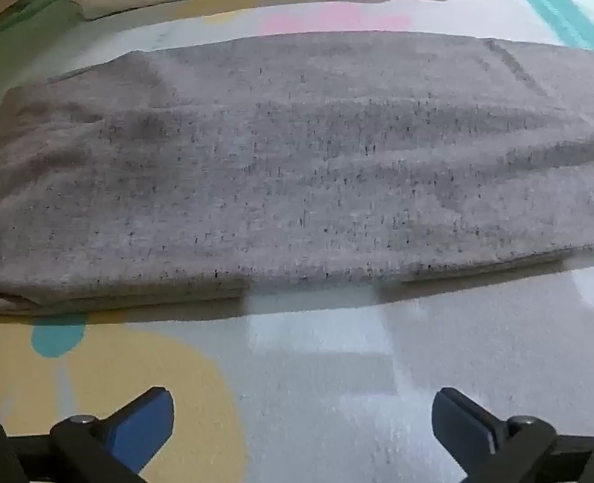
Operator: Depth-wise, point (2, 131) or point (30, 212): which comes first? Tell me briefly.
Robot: Of point (30, 212) and point (2, 131), the one nearer the lens is point (30, 212).
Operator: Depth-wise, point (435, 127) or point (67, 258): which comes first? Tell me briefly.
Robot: Of point (67, 258) and point (435, 127), the one nearer the lens is point (67, 258).
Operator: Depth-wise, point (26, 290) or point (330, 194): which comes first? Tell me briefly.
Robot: Of point (330, 194) and point (26, 290), the one nearer the lens is point (26, 290).
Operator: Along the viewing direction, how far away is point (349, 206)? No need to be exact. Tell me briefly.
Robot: Point (349, 206) sits 12 inches from the camera.
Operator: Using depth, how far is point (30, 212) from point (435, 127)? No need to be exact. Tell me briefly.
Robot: The Euclidean distance from point (30, 212) to point (435, 127) measures 13 inches.
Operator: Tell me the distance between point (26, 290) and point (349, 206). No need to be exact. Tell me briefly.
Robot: The vector from point (26, 290) to point (349, 206) has a length of 9 inches.
